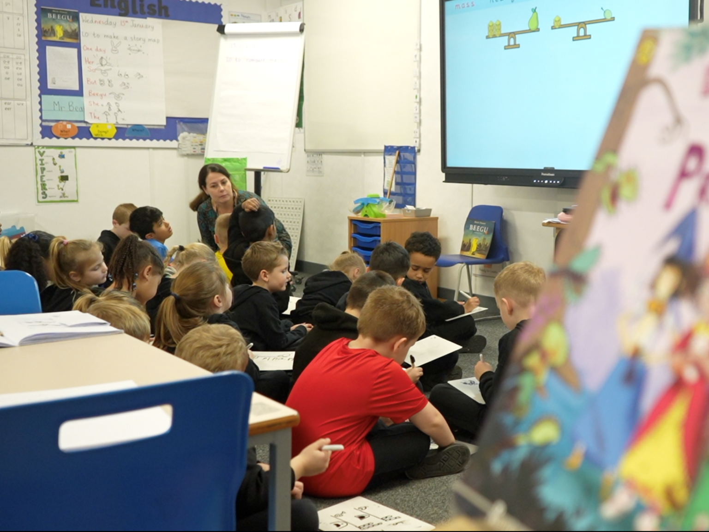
Looking at this picture, how long is the paper with drawings on floor near <367, 517>?
A: 0.30 meters
B: 0.15 meters
A
